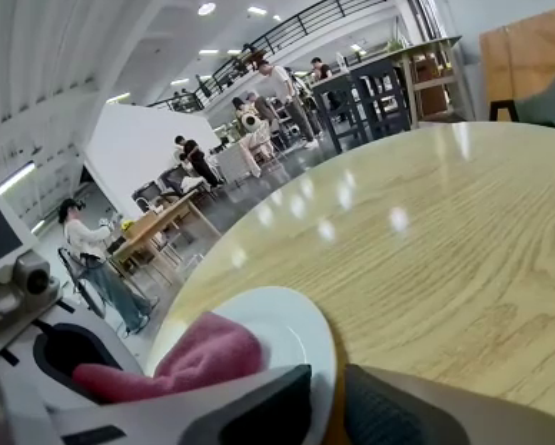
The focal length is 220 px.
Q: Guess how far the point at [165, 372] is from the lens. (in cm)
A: ~14.5 cm.
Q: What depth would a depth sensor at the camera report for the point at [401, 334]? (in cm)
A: ~9.3 cm.
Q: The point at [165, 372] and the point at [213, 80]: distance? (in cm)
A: ~651.5 cm.
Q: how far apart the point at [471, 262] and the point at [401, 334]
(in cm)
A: ~6.7 cm.
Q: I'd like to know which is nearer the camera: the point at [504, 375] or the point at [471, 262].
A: The point at [504, 375].
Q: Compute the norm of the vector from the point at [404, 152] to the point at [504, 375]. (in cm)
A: ~31.5 cm.
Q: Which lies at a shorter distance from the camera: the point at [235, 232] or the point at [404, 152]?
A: The point at [404, 152].
